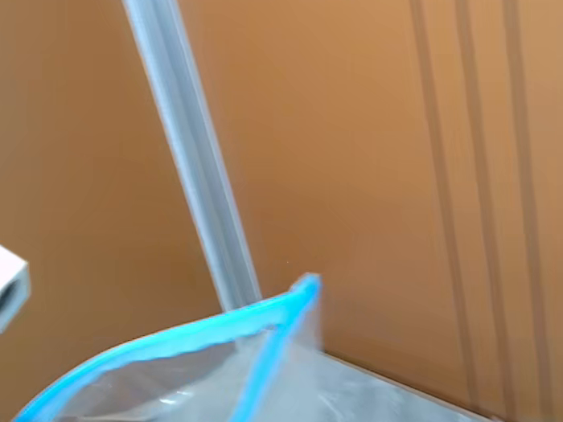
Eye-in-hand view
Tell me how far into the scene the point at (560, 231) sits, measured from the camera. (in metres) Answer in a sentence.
Along the camera's viewing axis, the point at (560, 231) is 0.456 m out.

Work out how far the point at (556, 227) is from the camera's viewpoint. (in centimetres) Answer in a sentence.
From the viewpoint of this photo, the point at (556, 227) is 45.7 cm away.

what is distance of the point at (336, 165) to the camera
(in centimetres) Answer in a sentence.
The point at (336, 165) is at a depth of 59.2 cm.

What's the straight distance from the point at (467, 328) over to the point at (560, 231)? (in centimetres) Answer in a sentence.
Going straight from the point at (467, 328) to the point at (560, 231) covers 14.8 cm.

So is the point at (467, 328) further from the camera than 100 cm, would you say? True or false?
False.

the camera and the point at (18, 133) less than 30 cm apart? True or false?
False.

